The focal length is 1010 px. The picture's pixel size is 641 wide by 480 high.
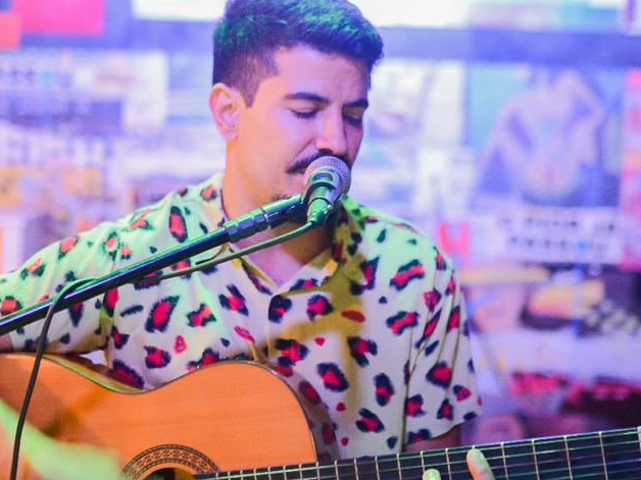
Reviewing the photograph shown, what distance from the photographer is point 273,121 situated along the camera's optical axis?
5.49 ft

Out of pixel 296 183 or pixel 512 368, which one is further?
pixel 512 368

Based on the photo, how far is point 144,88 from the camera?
105 inches

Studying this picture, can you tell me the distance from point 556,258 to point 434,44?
25.4 inches

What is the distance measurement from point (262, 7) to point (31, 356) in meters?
0.70

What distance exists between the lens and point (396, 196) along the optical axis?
2.67 m

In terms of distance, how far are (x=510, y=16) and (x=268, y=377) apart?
4.74ft

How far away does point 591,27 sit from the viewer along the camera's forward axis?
2614mm

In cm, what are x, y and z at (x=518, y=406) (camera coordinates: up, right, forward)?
(-44, 53, 266)

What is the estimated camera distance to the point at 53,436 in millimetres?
1575

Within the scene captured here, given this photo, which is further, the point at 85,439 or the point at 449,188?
the point at 449,188

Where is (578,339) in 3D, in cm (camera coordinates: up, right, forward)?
(-27, 68, 266)

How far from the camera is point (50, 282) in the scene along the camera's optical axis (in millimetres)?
1704

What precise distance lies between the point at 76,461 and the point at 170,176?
4.16 ft

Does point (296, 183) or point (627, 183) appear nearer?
point (296, 183)

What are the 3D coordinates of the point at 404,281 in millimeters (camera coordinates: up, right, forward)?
(-73, 146, 1748)

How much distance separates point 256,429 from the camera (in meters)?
1.53

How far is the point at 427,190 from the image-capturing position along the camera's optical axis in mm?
2662

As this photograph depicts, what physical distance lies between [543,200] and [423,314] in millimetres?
1030

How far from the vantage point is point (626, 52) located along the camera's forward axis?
2617 millimetres

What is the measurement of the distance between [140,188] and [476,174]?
89cm
